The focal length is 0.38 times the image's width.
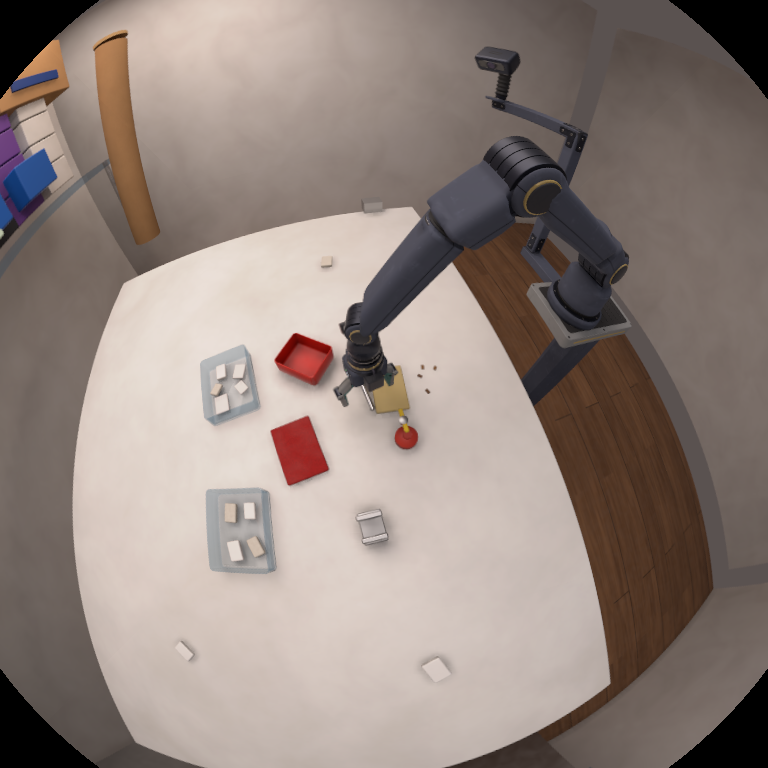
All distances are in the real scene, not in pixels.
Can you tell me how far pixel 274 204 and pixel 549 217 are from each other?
2231mm

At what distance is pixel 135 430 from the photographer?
61.0cm

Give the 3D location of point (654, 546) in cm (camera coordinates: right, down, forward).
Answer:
(171.0, 102.7, 102.7)

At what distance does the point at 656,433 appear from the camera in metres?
1.392

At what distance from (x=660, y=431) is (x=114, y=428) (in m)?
2.975

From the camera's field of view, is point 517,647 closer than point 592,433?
Yes

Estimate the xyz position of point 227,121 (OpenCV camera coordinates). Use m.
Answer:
(-1.012, -1.697, 1.105)

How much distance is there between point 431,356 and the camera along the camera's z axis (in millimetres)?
740

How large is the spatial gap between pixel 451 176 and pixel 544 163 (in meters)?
2.381

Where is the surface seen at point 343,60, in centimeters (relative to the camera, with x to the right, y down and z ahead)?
(-25.1, -200.8, 95.1)

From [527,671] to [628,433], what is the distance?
5.542ft

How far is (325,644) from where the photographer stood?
41.0cm

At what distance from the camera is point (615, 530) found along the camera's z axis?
3.672 ft

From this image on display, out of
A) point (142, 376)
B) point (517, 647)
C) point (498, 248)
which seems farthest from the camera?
point (498, 248)

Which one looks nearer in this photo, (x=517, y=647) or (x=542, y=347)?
(x=517, y=647)

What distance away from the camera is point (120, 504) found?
19.87 inches

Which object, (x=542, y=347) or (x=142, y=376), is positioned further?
(x=542, y=347)

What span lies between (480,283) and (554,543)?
1843 millimetres

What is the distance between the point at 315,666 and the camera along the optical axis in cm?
38.1

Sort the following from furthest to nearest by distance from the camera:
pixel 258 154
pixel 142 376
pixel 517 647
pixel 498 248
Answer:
pixel 498 248, pixel 258 154, pixel 142 376, pixel 517 647

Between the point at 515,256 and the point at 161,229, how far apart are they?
2.971 m

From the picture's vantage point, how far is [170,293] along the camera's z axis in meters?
0.869

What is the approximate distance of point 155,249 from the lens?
1.683 meters
